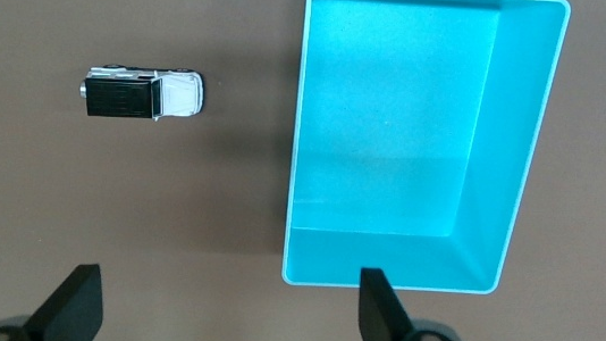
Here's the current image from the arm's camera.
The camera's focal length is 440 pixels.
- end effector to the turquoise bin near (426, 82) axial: 14.2 in
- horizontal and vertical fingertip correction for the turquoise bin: Right 8.1 in / up 2.4 in
